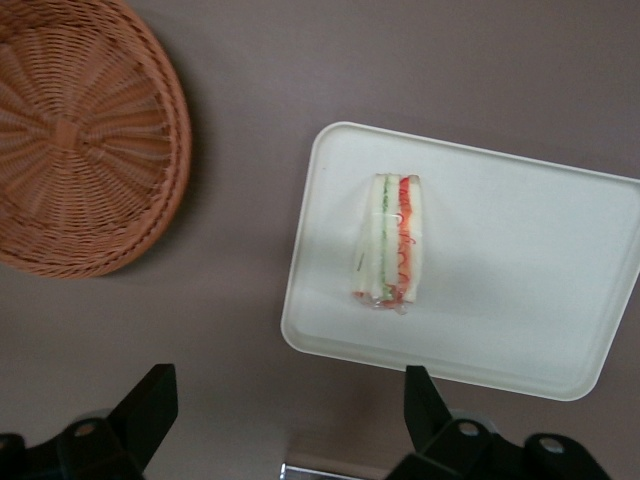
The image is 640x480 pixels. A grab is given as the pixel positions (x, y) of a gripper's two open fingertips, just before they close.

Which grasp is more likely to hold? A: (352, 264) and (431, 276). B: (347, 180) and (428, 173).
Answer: A

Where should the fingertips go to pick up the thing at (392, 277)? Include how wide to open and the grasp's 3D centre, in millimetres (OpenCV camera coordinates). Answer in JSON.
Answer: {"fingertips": [[352, 247], [433, 241]], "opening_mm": 85, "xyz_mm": [74, -1, 408]}

